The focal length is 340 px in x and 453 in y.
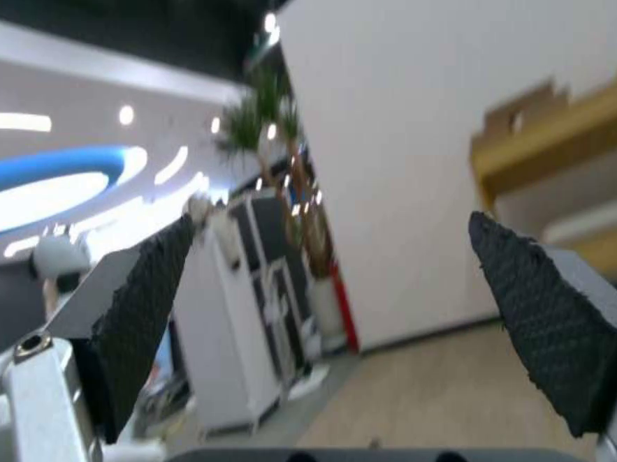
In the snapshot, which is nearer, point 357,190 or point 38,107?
point 357,190

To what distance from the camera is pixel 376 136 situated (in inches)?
88.94

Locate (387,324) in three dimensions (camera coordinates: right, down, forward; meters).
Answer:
(0.543, 0.482, 2.348)

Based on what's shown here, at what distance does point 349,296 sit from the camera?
2.46 meters

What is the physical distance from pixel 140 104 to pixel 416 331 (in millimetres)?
3848

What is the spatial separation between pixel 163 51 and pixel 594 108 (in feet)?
14.17

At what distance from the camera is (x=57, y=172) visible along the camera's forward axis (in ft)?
14.31

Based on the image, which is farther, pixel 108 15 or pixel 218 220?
pixel 108 15

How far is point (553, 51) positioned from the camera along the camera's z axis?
178.9cm

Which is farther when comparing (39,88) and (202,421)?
(39,88)

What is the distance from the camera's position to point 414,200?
7.176ft

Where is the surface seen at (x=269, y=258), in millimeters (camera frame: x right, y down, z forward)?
(-368, 194, 3189)

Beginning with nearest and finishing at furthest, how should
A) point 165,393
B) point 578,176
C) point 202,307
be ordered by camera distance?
point 578,176, point 202,307, point 165,393

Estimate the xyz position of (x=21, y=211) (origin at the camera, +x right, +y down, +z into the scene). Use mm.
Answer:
(-3919, -196, 4569)

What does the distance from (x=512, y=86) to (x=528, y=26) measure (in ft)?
0.79

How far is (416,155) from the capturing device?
7.076 feet

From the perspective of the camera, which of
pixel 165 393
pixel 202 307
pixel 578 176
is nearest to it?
pixel 578 176

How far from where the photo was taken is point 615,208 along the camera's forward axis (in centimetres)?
133.7

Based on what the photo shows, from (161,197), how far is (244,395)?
4.24 meters

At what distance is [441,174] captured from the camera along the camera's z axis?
209.6 centimetres

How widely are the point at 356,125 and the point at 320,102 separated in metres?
0.31

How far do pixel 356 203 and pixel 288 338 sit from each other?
3.033 feet

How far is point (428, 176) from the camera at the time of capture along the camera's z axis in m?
2.13
